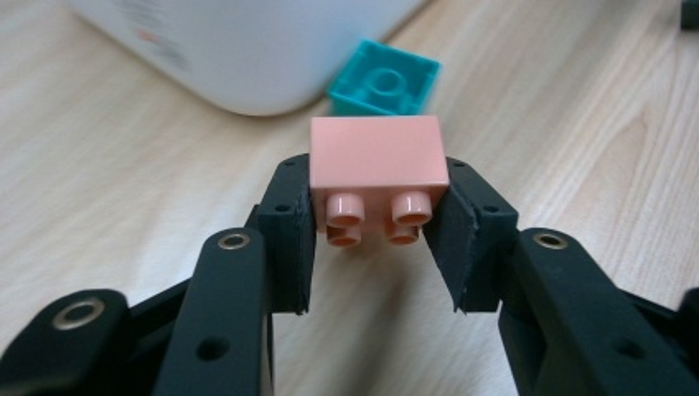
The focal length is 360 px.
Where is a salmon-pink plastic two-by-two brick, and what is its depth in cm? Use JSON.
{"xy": [379, 177], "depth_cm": 8.8}
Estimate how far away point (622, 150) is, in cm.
14.1
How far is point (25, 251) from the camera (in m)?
0.124
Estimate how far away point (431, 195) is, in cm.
9.1
